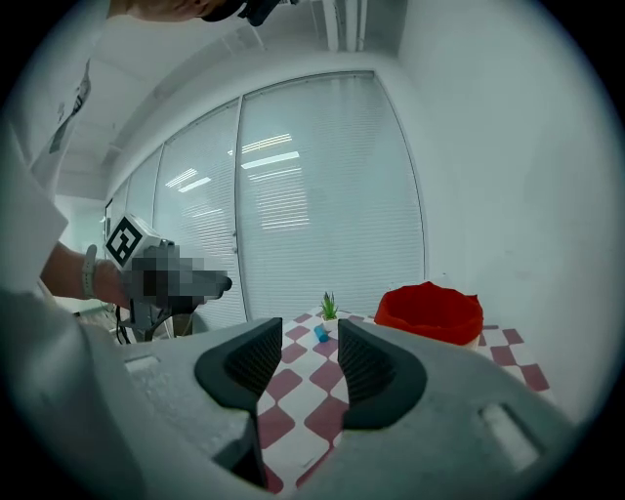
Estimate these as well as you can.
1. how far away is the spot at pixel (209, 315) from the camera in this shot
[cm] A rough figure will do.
92cm.
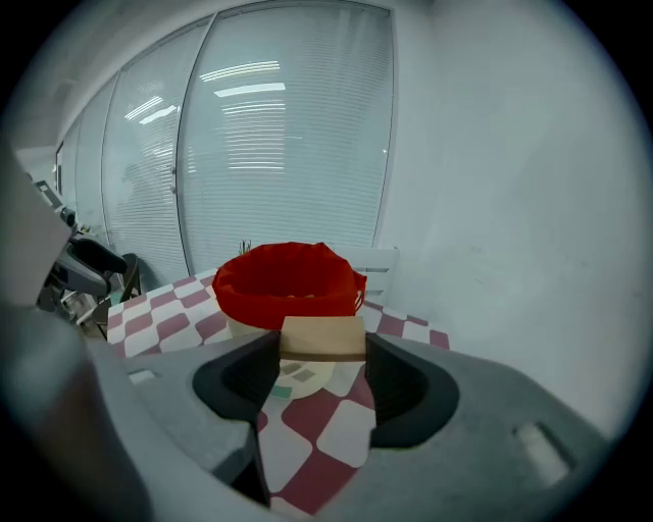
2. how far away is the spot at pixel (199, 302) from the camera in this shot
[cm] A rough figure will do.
35cm.
